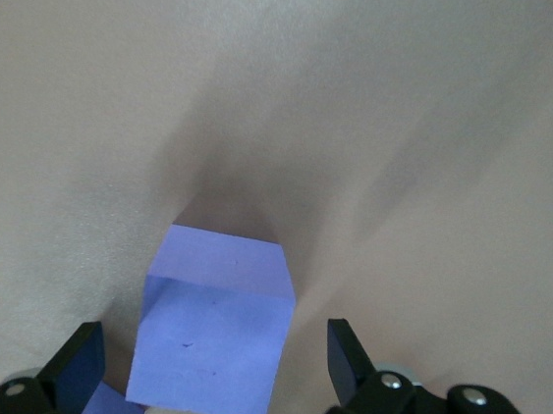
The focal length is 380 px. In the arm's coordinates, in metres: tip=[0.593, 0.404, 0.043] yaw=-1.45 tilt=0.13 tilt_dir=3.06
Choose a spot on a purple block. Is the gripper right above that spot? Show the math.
Purple block: pixel (214, 345)
Spot straight below the gripper: (216, 327)
Offset right in the picture ≈ 0.000 m
Offset up in the picture ≈ -0.001 m
Picture right, in the arm's axes = (cos(yaw), sin(yaw)) = (cos(-1.45), sin(-1.45)) = (0.121, -0.993)
Picture up, in the arm's axes = (-sin(yaw), cos(yaw)) = (0.993, 0.121)
Move = offset right × picture right + offset up × picture up = 0.000 × (0.121, -0.993) + (-0.001) × (0.993, 0.121) = (-0.001, 0.000) m
Target = tip + move = (0.593, 0.404) + (-0.001, 0.000) = (0.592, 0.404) m
Distance to move = √((-0.001)² + 0.000²) = 0.001 m
Lined up (within 0.02 m)? 0.001 < 0.02, so yes
